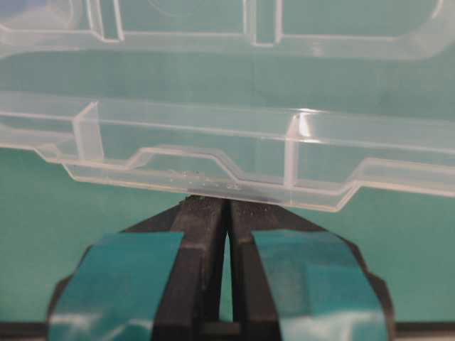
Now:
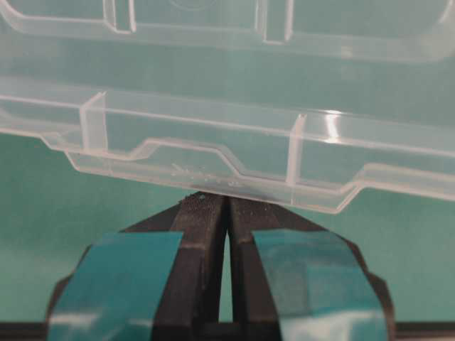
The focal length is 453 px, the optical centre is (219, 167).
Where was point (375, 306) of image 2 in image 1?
on the gripper
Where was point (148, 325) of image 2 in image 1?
on the gripper
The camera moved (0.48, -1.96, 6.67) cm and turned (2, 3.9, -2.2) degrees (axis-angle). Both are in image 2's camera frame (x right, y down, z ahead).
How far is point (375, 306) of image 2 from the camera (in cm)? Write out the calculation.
Match in image 1: it moves with the camera, so can't triangulate
Depth by eye ≈ 6.5 cm
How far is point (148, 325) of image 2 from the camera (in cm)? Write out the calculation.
Match in image 1: it moves with the camera, so can't triangulate
Depth by eye ≈ 6.3 cm
